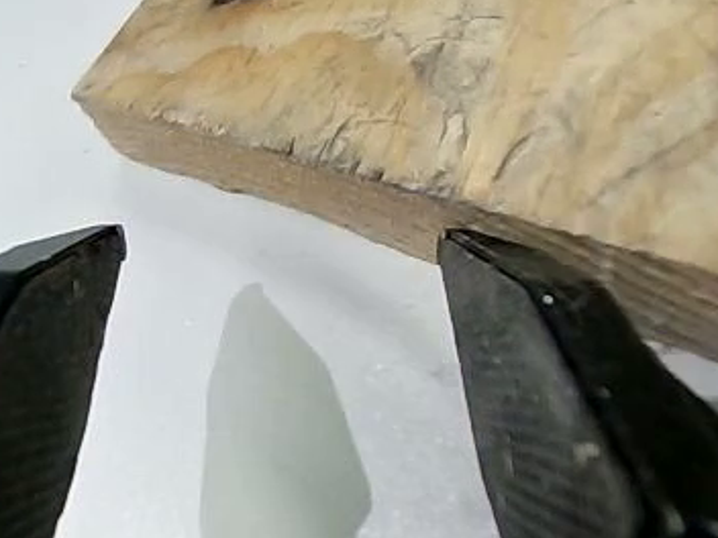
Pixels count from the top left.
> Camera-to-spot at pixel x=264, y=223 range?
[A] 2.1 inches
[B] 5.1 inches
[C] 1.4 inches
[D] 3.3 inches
B
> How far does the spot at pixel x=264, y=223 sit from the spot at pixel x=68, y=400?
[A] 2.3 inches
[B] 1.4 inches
A
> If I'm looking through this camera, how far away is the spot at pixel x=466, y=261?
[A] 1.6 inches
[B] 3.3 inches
B
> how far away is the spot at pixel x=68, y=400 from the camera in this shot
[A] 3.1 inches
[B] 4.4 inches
A
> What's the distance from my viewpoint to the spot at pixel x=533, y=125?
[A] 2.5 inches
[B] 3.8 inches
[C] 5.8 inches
B
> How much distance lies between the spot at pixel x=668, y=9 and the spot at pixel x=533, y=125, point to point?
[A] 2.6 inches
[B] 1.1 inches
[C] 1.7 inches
B
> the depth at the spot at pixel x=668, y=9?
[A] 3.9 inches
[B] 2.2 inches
A
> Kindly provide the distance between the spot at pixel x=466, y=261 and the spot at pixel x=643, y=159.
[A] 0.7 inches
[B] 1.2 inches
B
